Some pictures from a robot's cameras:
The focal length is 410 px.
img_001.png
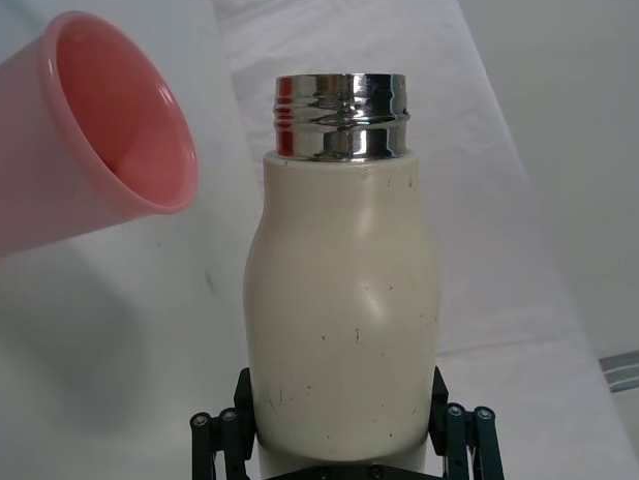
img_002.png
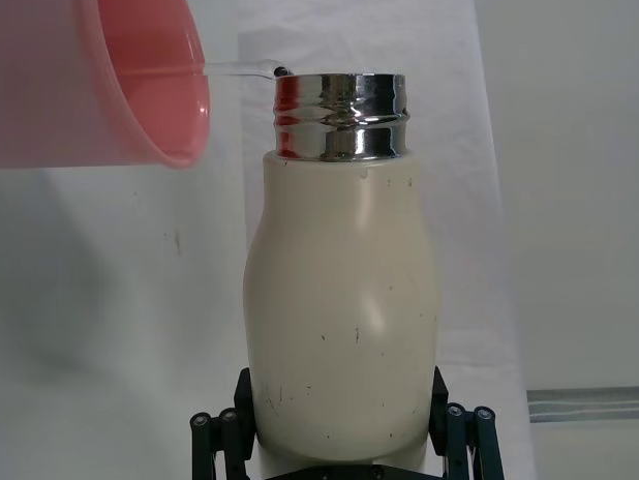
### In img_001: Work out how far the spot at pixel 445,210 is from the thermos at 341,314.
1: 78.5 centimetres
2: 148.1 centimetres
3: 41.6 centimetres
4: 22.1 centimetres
3

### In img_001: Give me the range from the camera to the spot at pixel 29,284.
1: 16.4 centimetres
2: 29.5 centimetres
1

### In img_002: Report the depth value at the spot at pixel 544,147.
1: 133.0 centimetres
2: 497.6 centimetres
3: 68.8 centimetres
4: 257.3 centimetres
3

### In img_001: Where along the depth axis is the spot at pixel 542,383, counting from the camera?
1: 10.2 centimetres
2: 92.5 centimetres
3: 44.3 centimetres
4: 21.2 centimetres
3

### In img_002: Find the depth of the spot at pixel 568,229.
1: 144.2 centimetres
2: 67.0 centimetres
2

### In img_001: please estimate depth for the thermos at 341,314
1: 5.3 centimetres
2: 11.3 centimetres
2

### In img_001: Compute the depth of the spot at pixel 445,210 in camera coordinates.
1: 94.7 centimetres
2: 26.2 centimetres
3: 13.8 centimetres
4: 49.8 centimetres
4

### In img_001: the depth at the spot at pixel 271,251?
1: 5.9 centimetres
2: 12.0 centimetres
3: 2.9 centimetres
2

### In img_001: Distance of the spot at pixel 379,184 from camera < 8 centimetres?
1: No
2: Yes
1

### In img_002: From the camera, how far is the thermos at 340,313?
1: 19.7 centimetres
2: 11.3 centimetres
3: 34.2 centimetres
2

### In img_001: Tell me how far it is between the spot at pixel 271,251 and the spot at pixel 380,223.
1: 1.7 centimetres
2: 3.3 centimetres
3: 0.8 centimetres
2

